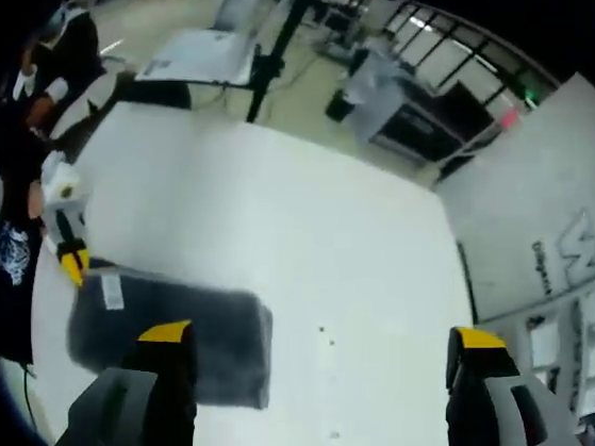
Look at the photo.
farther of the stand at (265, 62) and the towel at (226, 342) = stand
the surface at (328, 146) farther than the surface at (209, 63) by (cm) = 148.7
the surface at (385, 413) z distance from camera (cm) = 32.3
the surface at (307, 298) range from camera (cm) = 39.4
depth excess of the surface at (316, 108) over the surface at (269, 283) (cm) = 175.0
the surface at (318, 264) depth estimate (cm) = 43.7
